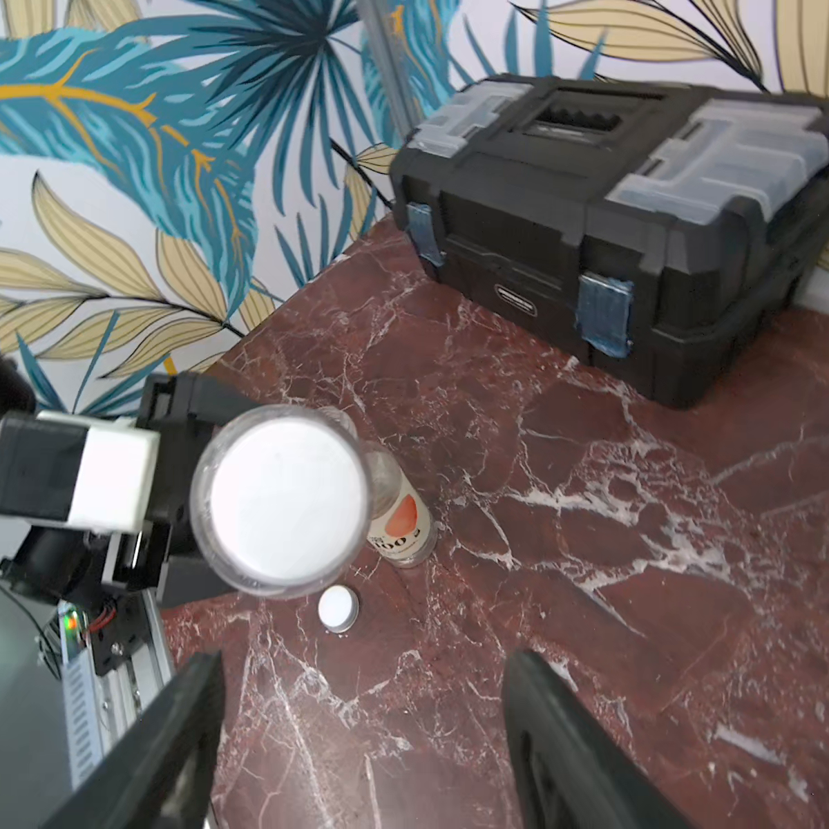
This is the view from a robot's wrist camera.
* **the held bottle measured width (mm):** 44
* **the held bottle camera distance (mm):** 113
